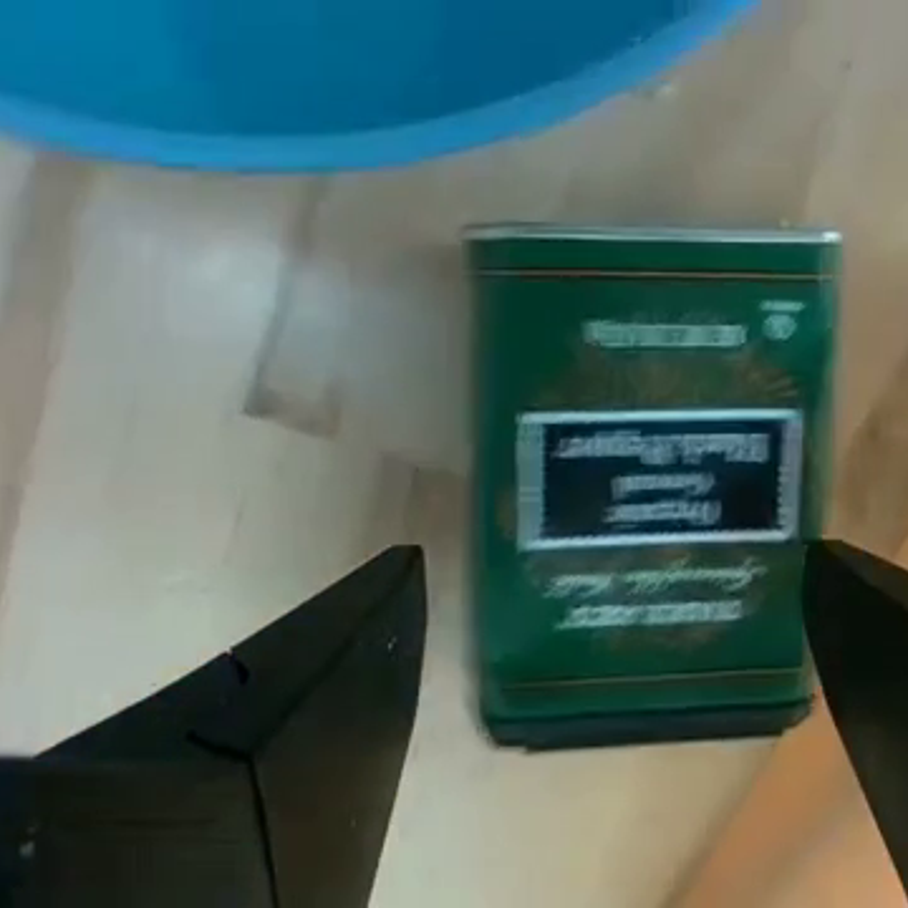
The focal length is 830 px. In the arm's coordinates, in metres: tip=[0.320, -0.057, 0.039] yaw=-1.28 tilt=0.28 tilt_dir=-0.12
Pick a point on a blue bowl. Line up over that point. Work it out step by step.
Blue bowl: pixel (187, 84)
Spot straight below the gripper: (609, 554)
Gap right in the picture: about -0.061 m
Gap up in the picture: about 0.069 m
Picture right, in the arm's axes = (cos(yaw), sin(yaw)) = (cos(-1.28), sin(-1.28)) = (0.287, -0.958)
Picture up, in the arm's axes = (-sin(yaw), cos(yaw)) = (0.958, 0.287)
Move = gap right * picture right + gap up * picture up = -0.061 * (0.287, -0.958) + 0.069 * (0.958, 0.287) = (0.049, 0.078) m
Goal = tip + move = (0.320, -0.057) + (0.049, 0.078) = (0.369, 0.021) m
Distance to move = sqrt(0.049^2 + 0.078^2) = 0.092 m
Lined up before moving (within 0.02 m)? 0.092 >= 0.02, so no
